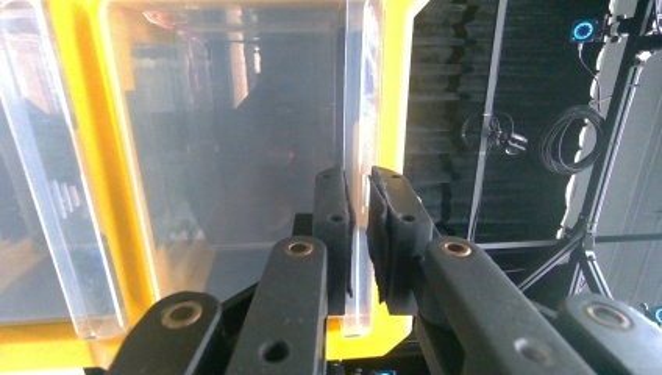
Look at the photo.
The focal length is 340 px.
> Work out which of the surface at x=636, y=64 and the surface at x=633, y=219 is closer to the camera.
The surface at x=636, y=64.
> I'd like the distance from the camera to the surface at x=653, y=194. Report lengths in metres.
2.25 meters.
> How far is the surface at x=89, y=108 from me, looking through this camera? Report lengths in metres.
0.11 meters.
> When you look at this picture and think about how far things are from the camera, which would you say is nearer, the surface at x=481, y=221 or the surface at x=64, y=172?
The surface at x=64, y=172.
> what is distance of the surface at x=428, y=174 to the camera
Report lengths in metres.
2.11 meters.
